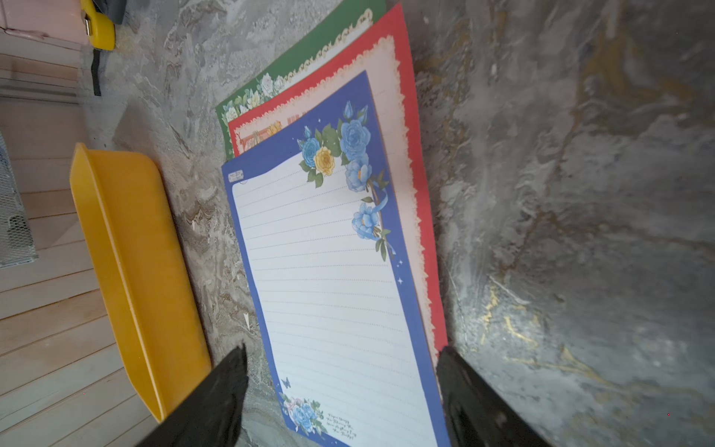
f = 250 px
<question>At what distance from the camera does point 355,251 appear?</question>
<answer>~6.3 in</answer>
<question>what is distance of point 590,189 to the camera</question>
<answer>~3.5 in</answer>
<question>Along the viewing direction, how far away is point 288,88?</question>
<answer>~6.6 in</answer>
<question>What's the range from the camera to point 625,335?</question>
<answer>~3.6 in</answer>
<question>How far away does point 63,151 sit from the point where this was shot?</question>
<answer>~23.5 in</answer>
